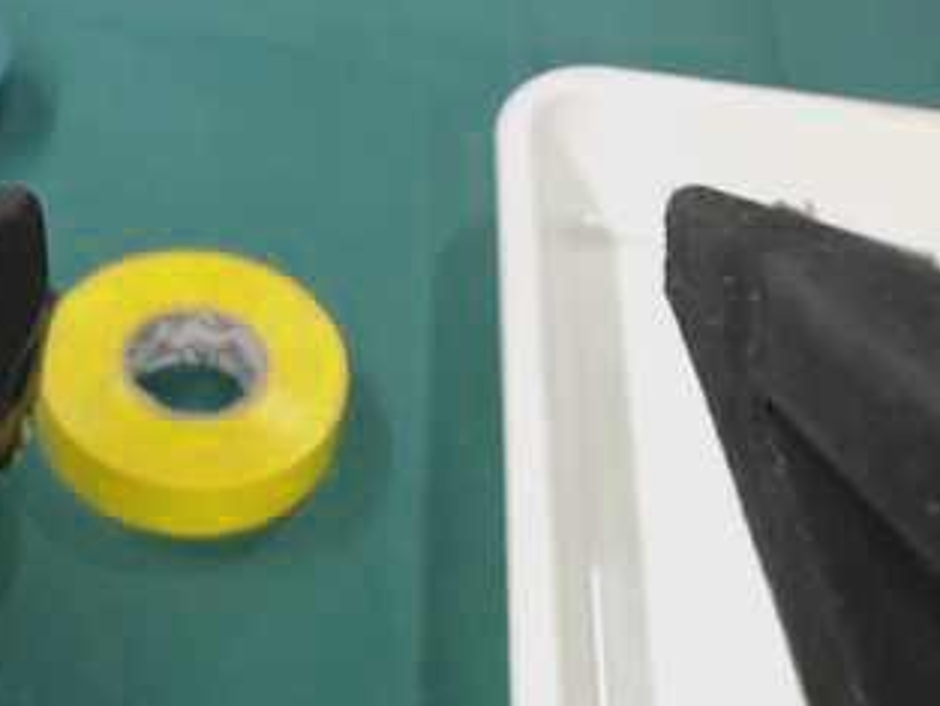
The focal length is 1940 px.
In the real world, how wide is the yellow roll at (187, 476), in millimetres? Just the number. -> 69
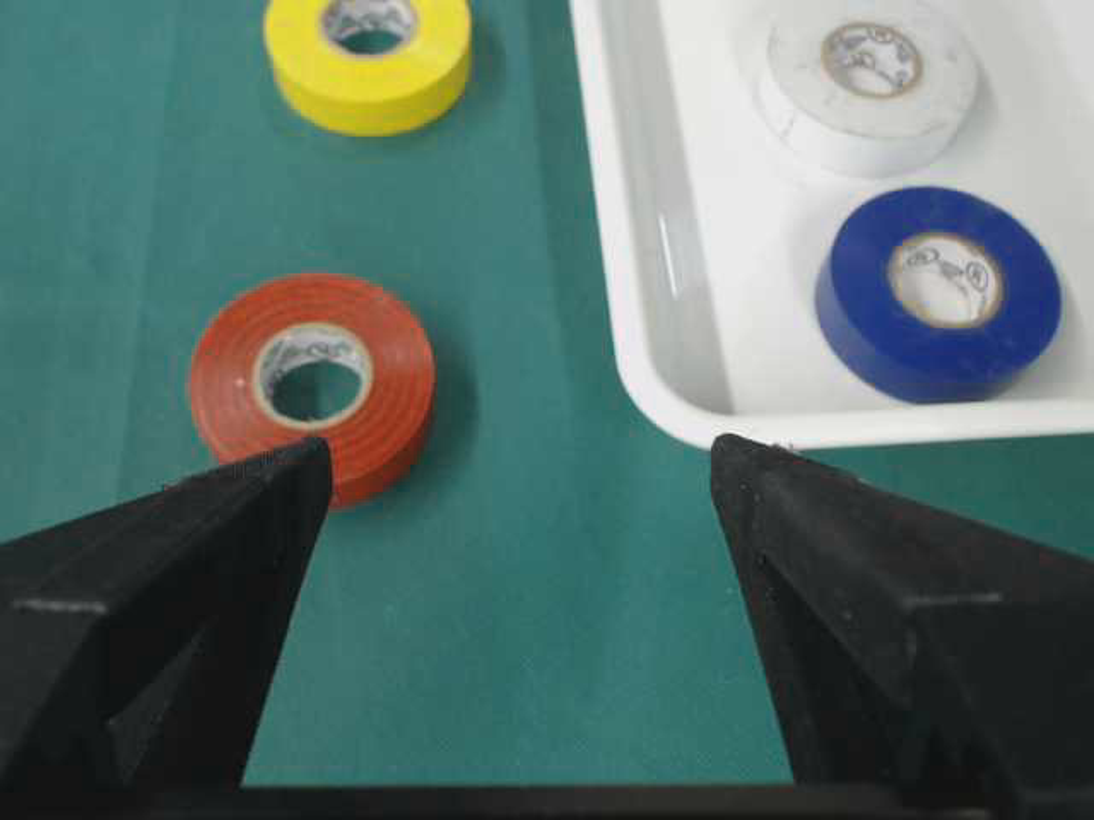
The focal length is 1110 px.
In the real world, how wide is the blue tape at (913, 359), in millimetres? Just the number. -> 72
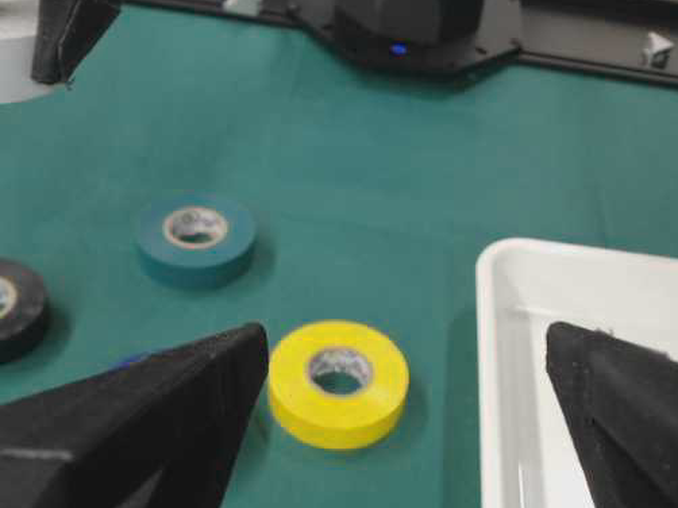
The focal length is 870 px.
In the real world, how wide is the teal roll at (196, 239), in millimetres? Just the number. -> 65
